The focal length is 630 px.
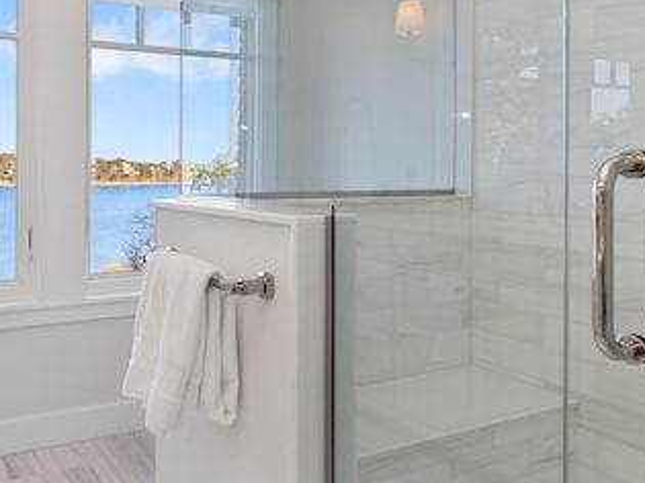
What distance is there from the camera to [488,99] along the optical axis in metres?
1.94

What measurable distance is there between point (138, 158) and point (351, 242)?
5.87ft

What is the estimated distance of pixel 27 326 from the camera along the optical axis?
7.96 feet

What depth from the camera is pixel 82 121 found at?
2.51 metres

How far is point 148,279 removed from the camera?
1.49 meters

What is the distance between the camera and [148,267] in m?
1.51

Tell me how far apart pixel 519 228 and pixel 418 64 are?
1.92 feet

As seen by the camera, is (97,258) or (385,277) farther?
(97,258)

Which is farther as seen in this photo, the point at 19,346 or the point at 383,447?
the point at 19,346

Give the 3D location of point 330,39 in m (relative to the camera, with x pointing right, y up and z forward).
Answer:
(0.01, 0.62, 1.95)

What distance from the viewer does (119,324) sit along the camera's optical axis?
2.69m

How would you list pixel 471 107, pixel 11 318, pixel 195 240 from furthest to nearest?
1. pixel 11 318
2. pixel 471 107
3. pixel 195 240

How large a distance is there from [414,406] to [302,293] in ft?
1.44

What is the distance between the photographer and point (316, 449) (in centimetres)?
126

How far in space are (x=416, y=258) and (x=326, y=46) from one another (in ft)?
2.56

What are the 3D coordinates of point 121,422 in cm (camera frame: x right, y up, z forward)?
(-89, -80, 268)

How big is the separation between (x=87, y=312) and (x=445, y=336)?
1624 millimetres

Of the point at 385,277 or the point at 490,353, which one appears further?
the point at 490,353

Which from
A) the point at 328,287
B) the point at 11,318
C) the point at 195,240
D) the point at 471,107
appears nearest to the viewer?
the point at 328,287

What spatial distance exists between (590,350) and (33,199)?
80.2 inches

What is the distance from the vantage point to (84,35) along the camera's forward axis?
2499mm

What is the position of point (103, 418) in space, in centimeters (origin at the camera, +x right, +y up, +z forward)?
(-96, -77, 263)

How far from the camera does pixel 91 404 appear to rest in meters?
2.61
